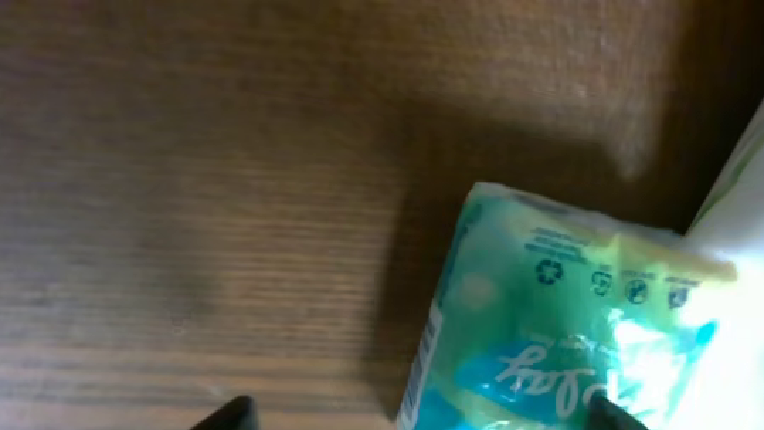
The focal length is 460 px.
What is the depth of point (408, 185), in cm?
10.4
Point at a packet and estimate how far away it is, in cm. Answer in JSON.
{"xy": [579, 302], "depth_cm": 8.1}
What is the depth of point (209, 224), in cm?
10.4
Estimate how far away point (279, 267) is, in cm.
10.9
